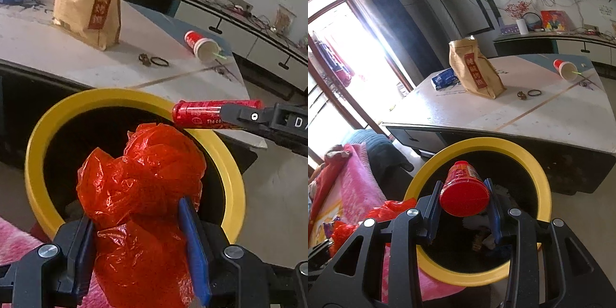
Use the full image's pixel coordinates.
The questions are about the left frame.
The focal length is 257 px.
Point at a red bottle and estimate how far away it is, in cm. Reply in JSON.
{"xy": [194, 118], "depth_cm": 25.2}
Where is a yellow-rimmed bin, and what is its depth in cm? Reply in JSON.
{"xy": [43, 133], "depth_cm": 28.0}
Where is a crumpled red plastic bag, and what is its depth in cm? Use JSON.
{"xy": [140, 187], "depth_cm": 10.0}
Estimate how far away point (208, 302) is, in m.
0.06
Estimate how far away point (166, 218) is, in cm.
10.3
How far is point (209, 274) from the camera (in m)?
0.07
